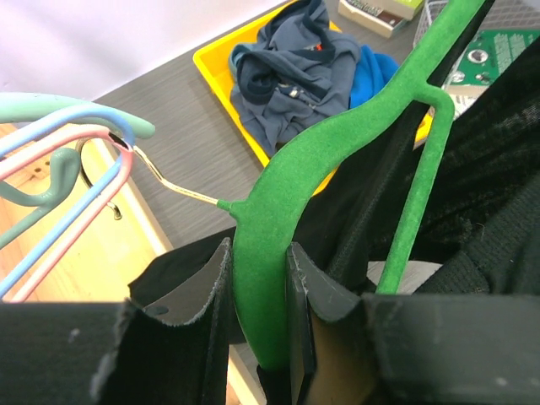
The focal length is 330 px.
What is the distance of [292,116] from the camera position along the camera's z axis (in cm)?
49.6

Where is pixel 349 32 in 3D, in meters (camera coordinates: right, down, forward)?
(0.158, -0.343, 0.656)

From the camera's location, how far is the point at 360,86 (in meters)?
0.484

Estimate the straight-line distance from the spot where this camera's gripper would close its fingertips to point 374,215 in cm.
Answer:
5.3

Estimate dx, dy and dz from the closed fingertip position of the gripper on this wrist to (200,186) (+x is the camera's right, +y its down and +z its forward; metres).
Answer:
(-0.116, -0.048, 0.415)

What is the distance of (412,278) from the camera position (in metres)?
0.455

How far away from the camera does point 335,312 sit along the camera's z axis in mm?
68

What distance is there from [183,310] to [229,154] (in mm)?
524

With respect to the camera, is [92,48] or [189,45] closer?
[92,48]

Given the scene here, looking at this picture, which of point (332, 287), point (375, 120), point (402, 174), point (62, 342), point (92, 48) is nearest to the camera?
point (62, 342)

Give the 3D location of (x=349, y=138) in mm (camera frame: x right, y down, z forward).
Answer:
(29, -24, 123)

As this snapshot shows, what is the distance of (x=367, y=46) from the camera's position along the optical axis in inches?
20.50

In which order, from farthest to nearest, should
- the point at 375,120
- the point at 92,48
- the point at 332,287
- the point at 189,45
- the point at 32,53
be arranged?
1. the point at 189,45
2. the point at 92,48
3. the point at 32,53
4. the point at 375,120
5. the point at 332,287

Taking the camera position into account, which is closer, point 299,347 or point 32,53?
point 299,347

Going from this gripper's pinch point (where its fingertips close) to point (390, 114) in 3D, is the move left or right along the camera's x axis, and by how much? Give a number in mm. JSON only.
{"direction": "right", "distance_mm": 47}

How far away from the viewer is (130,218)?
1.813 feet

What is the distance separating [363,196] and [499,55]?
54.8 cm

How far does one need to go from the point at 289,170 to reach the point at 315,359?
72 mm

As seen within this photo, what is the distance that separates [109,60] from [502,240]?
2.362 feet

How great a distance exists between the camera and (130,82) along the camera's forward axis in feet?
2.275

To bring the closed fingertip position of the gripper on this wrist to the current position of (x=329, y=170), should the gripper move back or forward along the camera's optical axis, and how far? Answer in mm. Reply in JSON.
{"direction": "back", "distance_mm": 24}

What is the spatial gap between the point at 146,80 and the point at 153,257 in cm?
39.0

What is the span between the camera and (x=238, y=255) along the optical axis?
0.131 m

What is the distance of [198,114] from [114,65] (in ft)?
0.683

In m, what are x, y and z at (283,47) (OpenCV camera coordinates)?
(0.019, -0.237, 0.499)

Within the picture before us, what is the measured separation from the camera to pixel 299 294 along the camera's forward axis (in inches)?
3.49

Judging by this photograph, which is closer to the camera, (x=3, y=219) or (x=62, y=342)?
(x=62, y=342)
